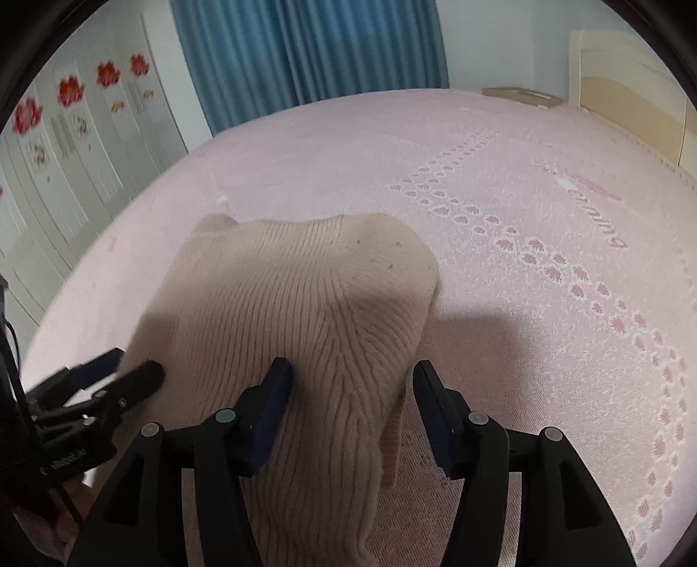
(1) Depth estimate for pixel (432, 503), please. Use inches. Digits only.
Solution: 4.1
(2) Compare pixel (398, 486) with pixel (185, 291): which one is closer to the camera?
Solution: pixel (398, 486)
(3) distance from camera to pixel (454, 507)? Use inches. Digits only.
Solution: 3.9
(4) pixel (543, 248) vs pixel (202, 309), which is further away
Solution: pixel (543, 248)
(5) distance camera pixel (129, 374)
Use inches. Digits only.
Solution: 4.5
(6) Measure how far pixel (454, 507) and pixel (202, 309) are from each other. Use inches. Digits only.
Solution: 7.2
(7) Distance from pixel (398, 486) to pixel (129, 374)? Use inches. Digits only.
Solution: 6.5
